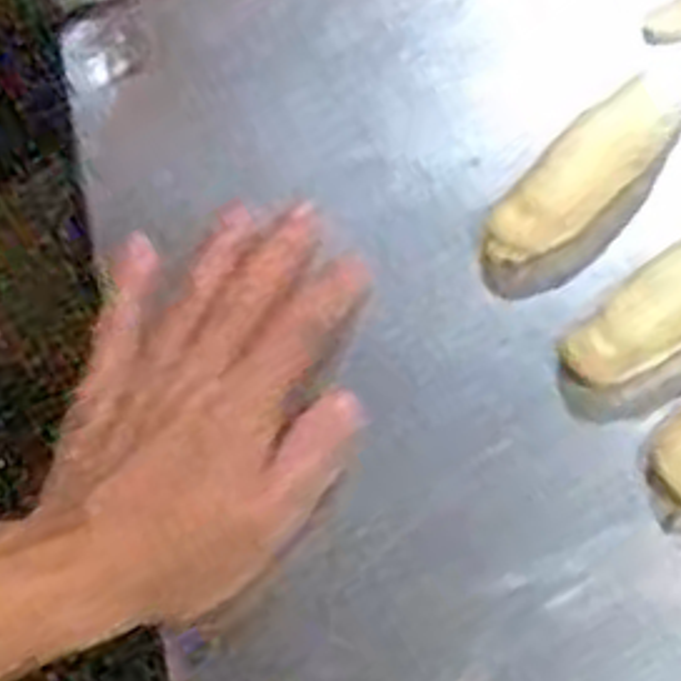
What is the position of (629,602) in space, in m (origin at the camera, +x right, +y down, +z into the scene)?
(0.101, 0.091, 0.526)

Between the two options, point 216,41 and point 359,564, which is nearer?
point 359,564

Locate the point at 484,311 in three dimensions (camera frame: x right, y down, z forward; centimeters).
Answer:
(5.4, -1.1, 57.6)

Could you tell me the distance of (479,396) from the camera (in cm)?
56.1

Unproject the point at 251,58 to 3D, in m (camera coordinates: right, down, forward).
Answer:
(-0.037, -0.117, 0.642)

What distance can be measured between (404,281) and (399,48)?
11.1cm

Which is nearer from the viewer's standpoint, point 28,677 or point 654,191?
point 28,677

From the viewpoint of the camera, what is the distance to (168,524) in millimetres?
532

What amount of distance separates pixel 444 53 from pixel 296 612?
0.785 feet

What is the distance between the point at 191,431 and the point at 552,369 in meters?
0.134

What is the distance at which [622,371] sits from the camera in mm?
552

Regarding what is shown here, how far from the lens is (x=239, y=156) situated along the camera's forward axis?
62.2cm

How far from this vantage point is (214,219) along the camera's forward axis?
60.2 centimetres

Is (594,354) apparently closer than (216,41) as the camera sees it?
Yes

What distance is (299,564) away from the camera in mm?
540

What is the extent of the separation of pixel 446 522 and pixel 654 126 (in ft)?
0.574

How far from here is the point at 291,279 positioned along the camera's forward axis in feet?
1.888

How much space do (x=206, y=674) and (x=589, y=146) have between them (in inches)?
9.43

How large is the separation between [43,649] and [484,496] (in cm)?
15.7

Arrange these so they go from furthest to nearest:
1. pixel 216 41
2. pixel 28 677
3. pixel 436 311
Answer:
pixel 216 41 → pixel 436 311 → pixel 28 677

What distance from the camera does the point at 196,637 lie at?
528 millimetres

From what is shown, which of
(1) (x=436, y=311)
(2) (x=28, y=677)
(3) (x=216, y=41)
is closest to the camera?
(2) (x=28, y=677)

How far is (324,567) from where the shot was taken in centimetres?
54.0
